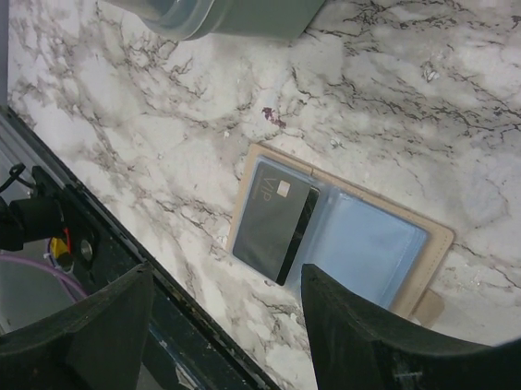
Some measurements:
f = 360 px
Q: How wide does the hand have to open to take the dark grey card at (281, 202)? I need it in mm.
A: 53
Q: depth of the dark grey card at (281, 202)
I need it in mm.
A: 273
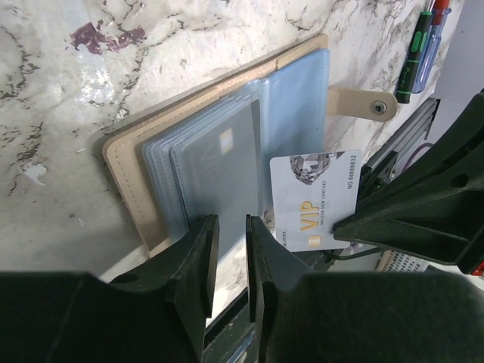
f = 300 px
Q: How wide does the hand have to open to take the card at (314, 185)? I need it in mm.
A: 53
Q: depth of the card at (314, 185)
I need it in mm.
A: 186
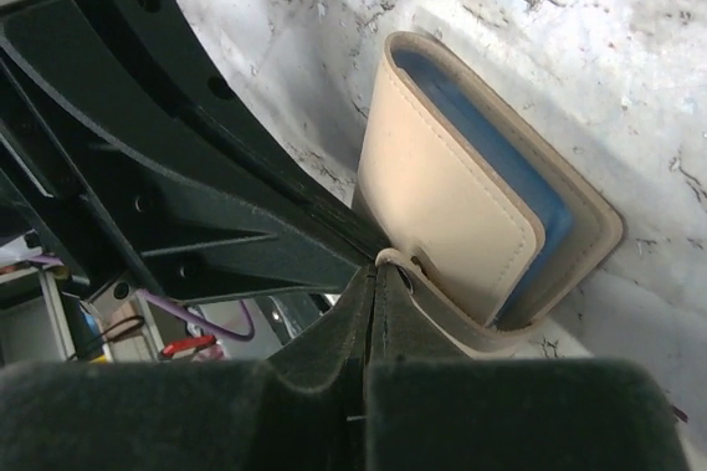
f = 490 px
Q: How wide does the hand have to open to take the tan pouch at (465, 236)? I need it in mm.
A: 73
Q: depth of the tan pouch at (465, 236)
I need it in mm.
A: 122
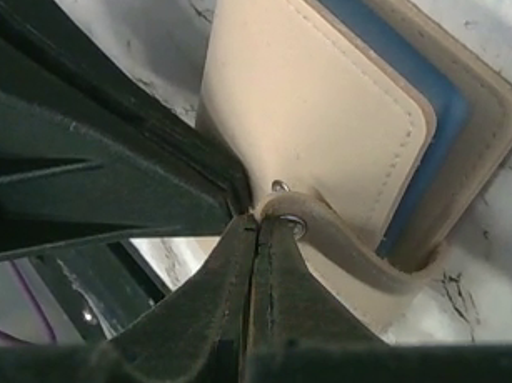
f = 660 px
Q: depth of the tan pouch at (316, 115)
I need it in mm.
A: 138
